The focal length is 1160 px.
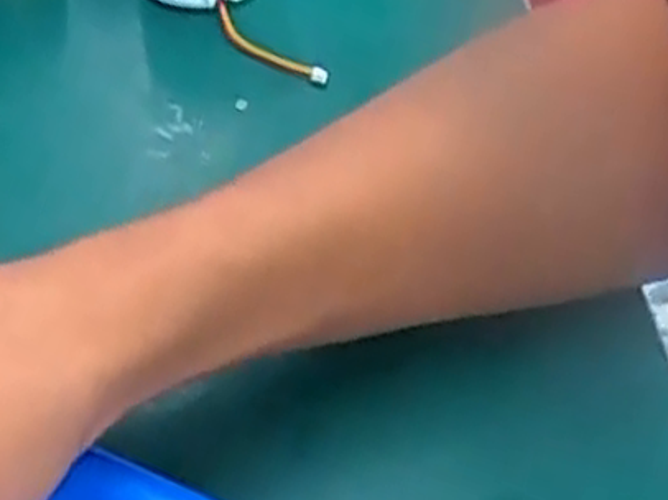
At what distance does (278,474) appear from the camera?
1.021 ft

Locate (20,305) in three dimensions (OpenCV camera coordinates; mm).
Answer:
(-67, 12, 247)

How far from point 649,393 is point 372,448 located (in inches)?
3.06

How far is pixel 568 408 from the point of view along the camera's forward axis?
1.043ft

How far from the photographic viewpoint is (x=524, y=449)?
0.31 meters

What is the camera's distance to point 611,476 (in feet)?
1.02

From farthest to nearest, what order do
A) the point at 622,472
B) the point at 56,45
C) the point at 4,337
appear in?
the point at 56,45 > the point at 622,472 > the point at 4,337

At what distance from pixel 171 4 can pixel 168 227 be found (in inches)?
7.38

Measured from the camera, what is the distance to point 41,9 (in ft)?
1.44

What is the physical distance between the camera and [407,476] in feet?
1.02

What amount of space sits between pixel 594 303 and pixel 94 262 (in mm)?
148

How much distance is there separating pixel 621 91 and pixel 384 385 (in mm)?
106

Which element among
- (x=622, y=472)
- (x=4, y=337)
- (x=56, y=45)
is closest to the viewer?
(x=4, y=337)

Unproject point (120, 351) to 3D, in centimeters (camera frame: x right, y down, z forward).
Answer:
(-4.6, 2.2, 24.7)

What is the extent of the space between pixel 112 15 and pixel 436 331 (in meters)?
0.20

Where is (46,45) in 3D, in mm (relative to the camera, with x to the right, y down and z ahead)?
(-107, -76, 425)

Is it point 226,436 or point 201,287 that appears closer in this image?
point 201,287

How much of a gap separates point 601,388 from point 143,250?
0.444ft

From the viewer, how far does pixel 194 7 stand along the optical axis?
17.02 inches

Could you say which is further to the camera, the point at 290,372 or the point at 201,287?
the point at 290,372

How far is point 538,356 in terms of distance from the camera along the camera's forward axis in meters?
0.32

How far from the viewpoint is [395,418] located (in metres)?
0.31

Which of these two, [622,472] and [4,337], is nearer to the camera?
[4,337]
